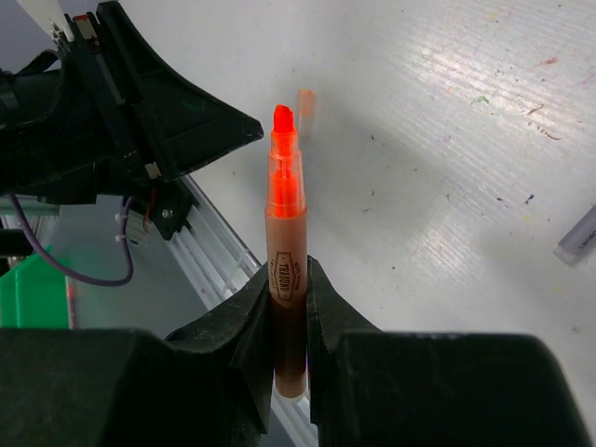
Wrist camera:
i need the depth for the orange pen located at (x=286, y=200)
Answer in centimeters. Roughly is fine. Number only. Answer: 9
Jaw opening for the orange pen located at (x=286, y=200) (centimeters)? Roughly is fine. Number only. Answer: 1
